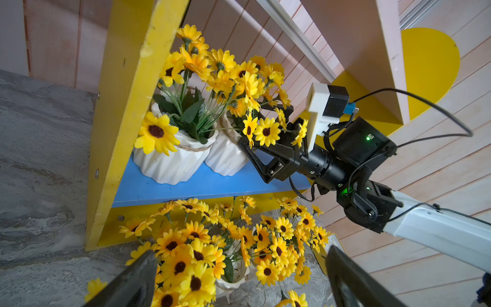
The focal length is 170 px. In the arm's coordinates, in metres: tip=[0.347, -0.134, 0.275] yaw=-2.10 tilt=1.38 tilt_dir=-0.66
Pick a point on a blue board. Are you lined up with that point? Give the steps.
Blue board: pixel (138, 191)
Going straight down, the gripper lands at: (170, 301)
Offset right in the picture ≈ -0.066 m
Offset up in the picture ≈ 0.091 m
Picture right, in the arm's axes = (cos(yaw), sin(yaw)) = (cos(-2.10), sin(-2.10)) = (-0.505, -0.863)
Picture up, in the arm's axes = (-sin(yaw), cos(yaw)) = (0.863, -0.505)
Move = offset right × picture right + offset up × picture up = -0.066 × (-0.505, -0.863) + 0.091 × (0.863, -0.505) = (0.112, 0.011) m
Target = tip + move = (0.347, -0.134) + (0.112, 0.011) = (0.459, -0.123) m
Length of the move = √(0.112² + 0.011²) = 0.113 m
Lined up (within 0.02 m)? 0.113 ≥ 0.02, so no
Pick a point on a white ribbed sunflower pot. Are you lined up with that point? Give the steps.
White ribbed sunflower pot: pixel (171, 170)
Going straight down, the gripper lands at: (170, 301)
Offset right in the picture ≈ -0.044 m
Offset up in the picture ≈ 0.111 m
Picture right, in the arm's axes = (cos(yaw), sin(yaw)) = (cos(-2.10), sin(-2.10)) = (-0.505, -0.863)
Picture up, in the arm's axes = (-sin(yaw), cos(yaw)) = (0.863, -0.505)
Move = offset right × picture right + offset up × picture up = -0.044 × (-0.505, -0.863) + 0.111 × (0.863, -0.505) = (0.118, -0.018) m
Target = tip + move = (0.347, -0.134) + (0.118, -0.018) = (0.465, -0.152) m
Length of the move = √(0.118² + (-0.018)²) = 0.119 m
Lined up (within 0.02 m)? 0.119 ≥ 0.02, so no
